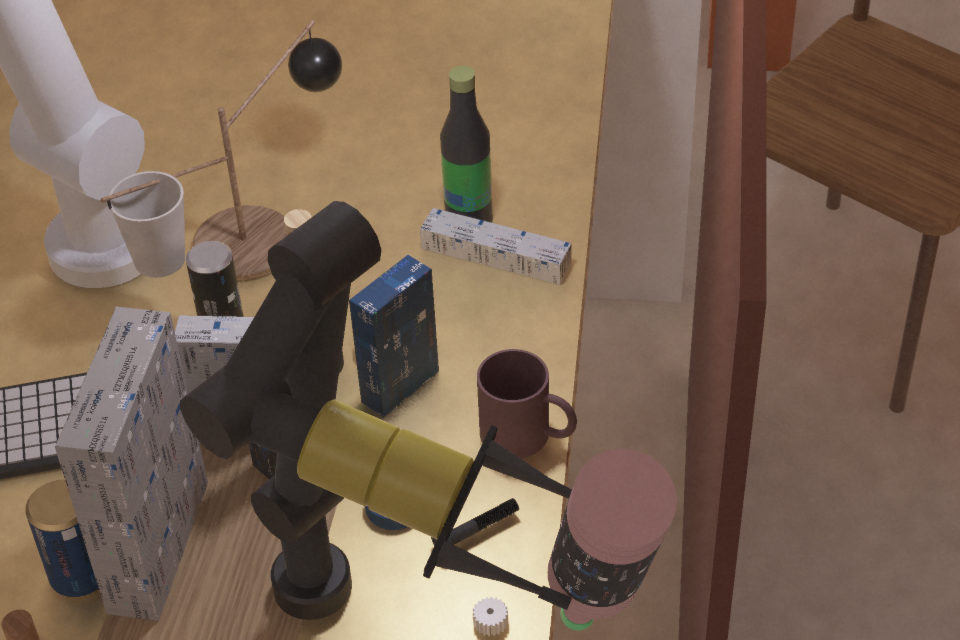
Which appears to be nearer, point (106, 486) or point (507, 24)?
point (106, 486)

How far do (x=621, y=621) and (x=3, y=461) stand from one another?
124.5 cm

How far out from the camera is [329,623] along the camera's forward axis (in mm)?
1863

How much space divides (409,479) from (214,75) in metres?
1.21

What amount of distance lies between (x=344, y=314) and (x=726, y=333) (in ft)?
1.09

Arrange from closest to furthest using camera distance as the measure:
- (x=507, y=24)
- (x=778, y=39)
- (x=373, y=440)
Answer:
(x=373, y=440) < (x=507, y=24) < (x=778, y=39)

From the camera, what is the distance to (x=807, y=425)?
10.542ft

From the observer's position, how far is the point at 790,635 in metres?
2.91

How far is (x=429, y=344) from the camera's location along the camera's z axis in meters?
2.06

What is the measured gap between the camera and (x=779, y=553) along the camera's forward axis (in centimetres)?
302.1

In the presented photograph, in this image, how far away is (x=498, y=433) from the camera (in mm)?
1982

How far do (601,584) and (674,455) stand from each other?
181.4 cm

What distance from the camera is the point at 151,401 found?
5.820 ft

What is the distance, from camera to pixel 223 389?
1.46 meters

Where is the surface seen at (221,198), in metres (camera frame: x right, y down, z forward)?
(-0.331, -0.156, 2.324)

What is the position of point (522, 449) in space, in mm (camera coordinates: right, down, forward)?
(47, 143, 1997)

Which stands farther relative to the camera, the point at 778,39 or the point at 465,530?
the point at 778,39

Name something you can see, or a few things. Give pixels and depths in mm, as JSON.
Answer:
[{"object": "cylinder", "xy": [19, 626], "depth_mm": 1829}, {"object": "box", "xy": [395, 335], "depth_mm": 1990}]
